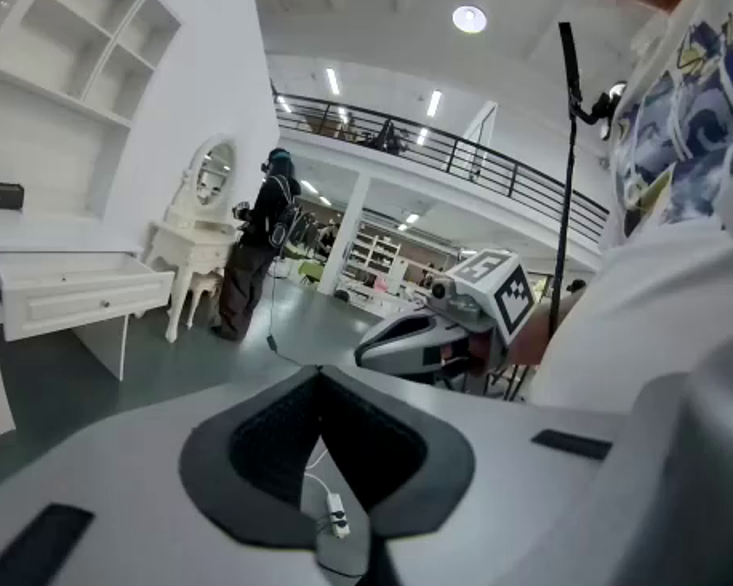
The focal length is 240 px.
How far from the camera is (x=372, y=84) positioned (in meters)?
3.87

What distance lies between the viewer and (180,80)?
825 millimetres

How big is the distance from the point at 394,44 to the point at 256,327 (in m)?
4.76

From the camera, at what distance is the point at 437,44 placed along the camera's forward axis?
2.60 m

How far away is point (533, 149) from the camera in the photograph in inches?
164.63

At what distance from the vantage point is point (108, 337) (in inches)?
32.17

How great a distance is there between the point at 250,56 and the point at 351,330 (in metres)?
3.29

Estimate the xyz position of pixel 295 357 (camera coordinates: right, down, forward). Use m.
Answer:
(-0.618, 0.595, 2.102)

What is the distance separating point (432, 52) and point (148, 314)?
16.969 feet

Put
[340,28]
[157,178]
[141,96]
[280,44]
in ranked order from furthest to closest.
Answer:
[280,44], [340,28], [157,178], [141,96]

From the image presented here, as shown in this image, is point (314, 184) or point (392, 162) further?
point (314, 184)

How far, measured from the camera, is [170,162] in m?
1.10

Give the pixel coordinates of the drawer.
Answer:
(76, 287)

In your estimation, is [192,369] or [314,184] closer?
[192,369]

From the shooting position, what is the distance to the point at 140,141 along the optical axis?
2.643ft

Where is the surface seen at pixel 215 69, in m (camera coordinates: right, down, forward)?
(-0.998, -1.542, 1.019)

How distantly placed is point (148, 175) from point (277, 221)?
944 mm

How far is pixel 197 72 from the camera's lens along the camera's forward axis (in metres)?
0.91
